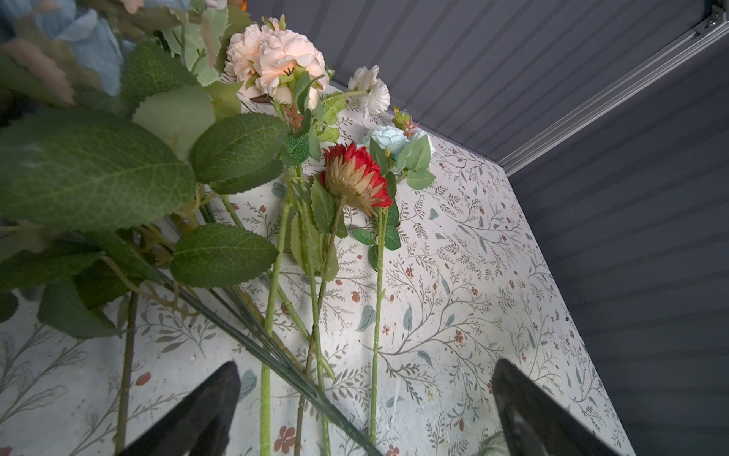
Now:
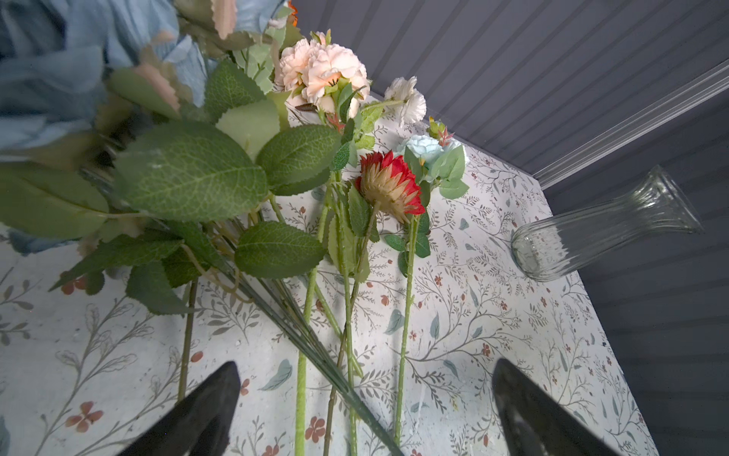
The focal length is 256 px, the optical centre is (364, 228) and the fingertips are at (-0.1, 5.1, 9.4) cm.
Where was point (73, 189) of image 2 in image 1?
out of view
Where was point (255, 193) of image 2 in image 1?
[177, 193]
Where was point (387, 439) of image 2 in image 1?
[361, 439]
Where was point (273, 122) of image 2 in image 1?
[206, 111]
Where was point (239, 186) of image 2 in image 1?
[155, 186]
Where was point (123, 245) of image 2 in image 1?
[22, 263]
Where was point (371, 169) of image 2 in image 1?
[334, 162]
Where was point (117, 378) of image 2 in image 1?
[42, 416]
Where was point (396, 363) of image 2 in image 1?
[369, 359]
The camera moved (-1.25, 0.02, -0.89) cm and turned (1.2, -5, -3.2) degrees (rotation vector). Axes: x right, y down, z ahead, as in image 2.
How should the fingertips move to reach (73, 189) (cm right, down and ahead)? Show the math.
In image 1: out of view, so can't triangulate
Depth by eye ≈ 11.6 cm
Right of the camera = (x − centre x) × depth / focal length = (73 − 364) × 11.6 / 256 = -13.2 cm
Down from the camera = (y − centre y) × depth / focal length = (189 − 228) × 11.6 / 256 = -1.8 cm
Offset = (right, down, depth) − fingertips = (-13.2, -1.8, 11.6) − (-0.1, 5.1, 9.4) = (-13.1, -6.9, 2.2) cm
Between the fingers? no
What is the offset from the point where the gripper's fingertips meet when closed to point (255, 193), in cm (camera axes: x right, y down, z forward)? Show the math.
In image 1: (177, 193)
Lens distortion: small
Corrected for the turn = (177, 193) rotated by (-1.2, 5, 3.2) degrees = (212, 191)
Parallax in x = 212 − 255 = -43 px
Pixels from centre = 212 − 364 = -152 px
Depth = (focal length × move right − pixels from centre × move ahead) / parallax = (256 × (-1.25) − (-152) × (-0.89)) / (-43) = (-320 − 135.28) / (-43) = -455.28 / (-43) = 10.6 cm
Right of the camera ≈ -4.6 cm
Down from the camera ≈ -1.3 cm
Offset = (right, down, depth) − fingertips = (-4.6, -1.3, 10.6) − (-0.1, 5.1, 9.4) = (-4.5, -6.4, 1.2) cm
Between the fingers? no
